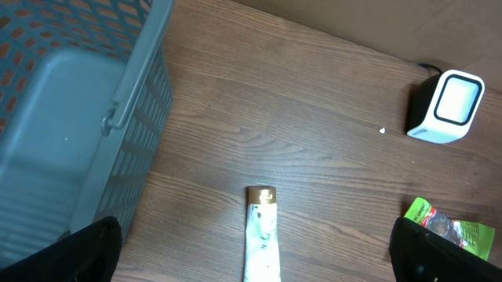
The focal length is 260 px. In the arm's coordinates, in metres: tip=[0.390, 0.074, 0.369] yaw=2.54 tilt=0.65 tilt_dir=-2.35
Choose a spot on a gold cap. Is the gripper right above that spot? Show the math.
Gold cap: at (260, 194)
Spot straight below the gripper: (222, 197)
Gap right in the picture ≈ 0.062 m
Gap up in the picture ≈ 0.006 m
Picture right, in the arm's axes = (cos(yaw), sin(yaw)) = (cos(2.54), sin(2.54)) = (-0.824, 0.566)
Picture up, in the arm's axes = (-sin(yaw), cos(yaw)) = (-0.566, -0.824)
Move = gap right × picture right + gap up × picture up = 0.062 × (-0.824, 0.566) + 0.006 × (-0.566, -0.824) = (-0.054, 0.030) m
New position = tip + move = (0.390, 0.074) + (-0.054, 0.030) = (0.336, 0.104) m
Distance to move = √((-0.054)² + 0.030²) = 0.062 m
Lined up (within 0.02 m)? 0.062 ≥ 0.02, so no
